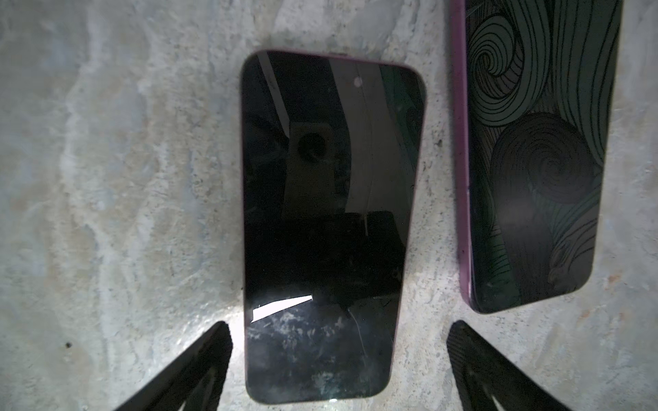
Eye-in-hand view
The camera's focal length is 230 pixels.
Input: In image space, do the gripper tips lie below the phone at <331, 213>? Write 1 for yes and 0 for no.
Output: 1
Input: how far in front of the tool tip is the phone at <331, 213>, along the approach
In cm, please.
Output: 2.3 centimeters
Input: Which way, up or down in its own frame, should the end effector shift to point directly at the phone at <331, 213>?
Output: up
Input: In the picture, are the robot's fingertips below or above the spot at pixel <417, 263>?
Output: below
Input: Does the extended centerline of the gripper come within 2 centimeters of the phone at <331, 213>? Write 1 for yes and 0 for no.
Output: 0
